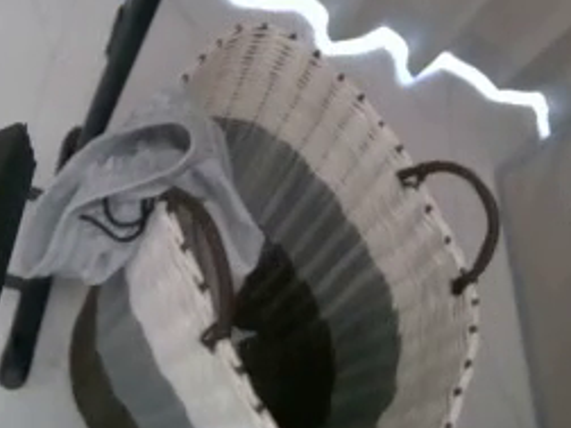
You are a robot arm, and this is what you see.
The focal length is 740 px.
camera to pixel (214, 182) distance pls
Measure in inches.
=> Around 23.7 inches
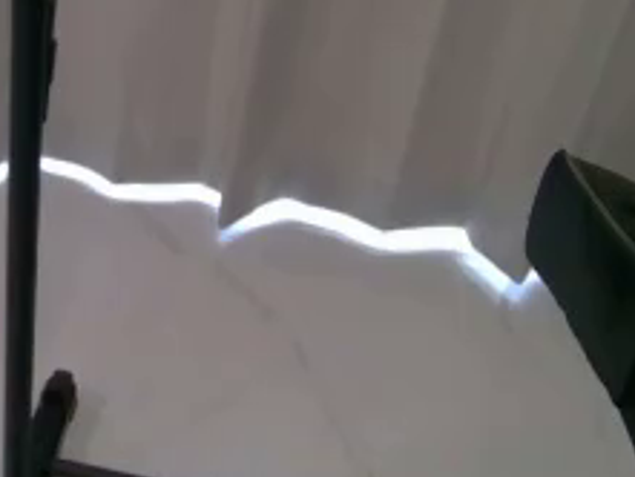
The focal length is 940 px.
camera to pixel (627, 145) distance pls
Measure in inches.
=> Around 54.0 inches
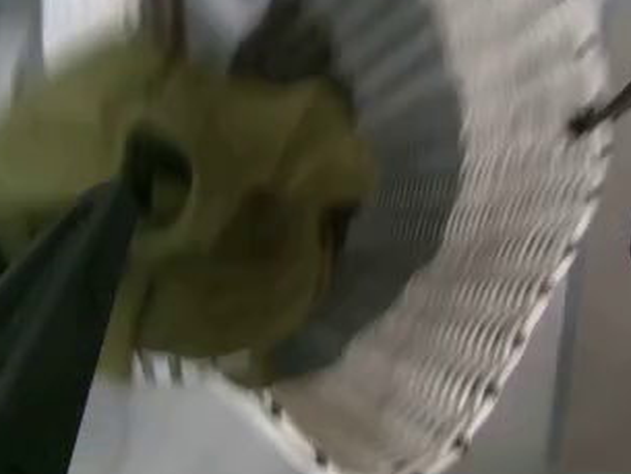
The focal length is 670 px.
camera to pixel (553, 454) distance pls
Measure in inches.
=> Around 37.4 inches
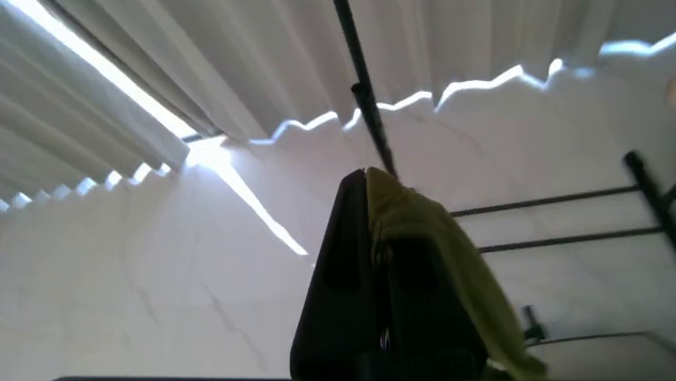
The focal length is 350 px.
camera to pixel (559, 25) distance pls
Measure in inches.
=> Around 47.0 inches
